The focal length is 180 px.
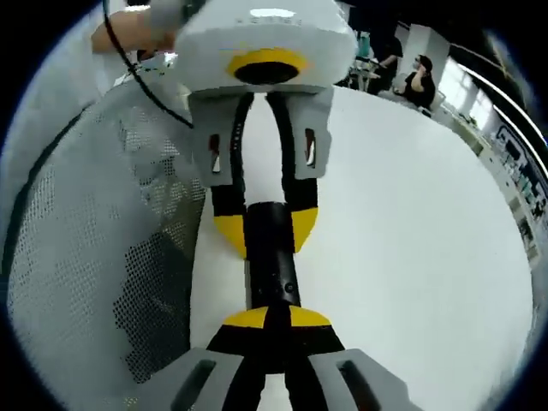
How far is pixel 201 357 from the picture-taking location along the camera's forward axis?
4.8 centimetres

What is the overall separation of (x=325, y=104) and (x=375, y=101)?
23.58 inches

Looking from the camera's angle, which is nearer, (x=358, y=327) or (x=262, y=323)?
(x=262, y=323)

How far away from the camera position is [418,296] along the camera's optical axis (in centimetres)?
13.8

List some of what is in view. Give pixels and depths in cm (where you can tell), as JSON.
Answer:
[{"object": "remote control", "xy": [270, 261], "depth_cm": 15.1}, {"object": "black cable", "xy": [152, 96]}]

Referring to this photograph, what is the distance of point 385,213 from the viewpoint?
7.75 inches

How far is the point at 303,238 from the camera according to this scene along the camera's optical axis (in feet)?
0.496

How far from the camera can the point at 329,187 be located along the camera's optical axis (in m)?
0.216

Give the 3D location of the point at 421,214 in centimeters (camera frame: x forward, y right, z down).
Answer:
(19.9, 21.2, -0.6)

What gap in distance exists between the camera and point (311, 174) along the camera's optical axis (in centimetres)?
12.3

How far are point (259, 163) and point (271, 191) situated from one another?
55 millimetres

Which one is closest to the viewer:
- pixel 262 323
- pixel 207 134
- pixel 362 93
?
pixel 262 323

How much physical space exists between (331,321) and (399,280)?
0.287ft

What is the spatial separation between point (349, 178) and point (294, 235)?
0.441ft

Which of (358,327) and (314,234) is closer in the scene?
(358,327)

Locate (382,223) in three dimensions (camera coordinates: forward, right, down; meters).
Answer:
(0.189, 0.128, 0.005)

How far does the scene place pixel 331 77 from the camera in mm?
62

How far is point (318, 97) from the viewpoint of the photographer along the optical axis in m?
0.093
